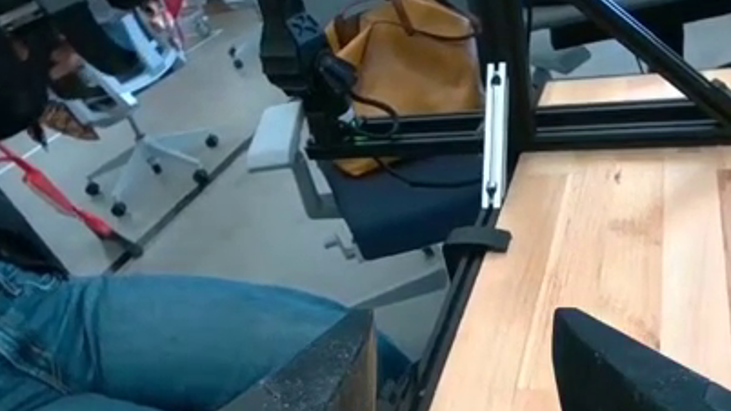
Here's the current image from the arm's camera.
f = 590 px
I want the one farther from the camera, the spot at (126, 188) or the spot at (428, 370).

the spot at (126, 188)

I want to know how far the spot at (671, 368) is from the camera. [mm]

76 mm

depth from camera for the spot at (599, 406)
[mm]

82 mm

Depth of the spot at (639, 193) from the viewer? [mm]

536 mm

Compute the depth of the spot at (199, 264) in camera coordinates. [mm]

2204 mm

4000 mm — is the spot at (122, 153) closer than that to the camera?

yes

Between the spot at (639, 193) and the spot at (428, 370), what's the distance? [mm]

271 mm

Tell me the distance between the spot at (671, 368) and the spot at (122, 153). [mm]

3211 mm

